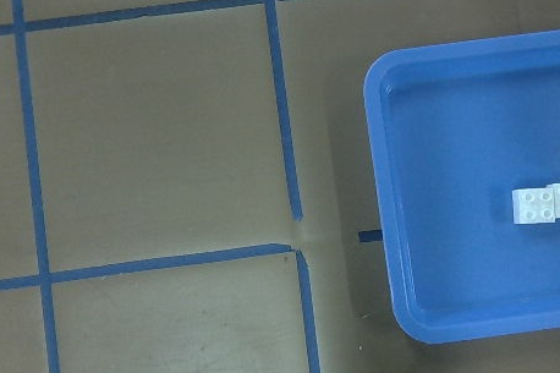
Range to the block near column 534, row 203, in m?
0.517 meters.

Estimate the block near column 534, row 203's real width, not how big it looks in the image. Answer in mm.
36 millimeters.

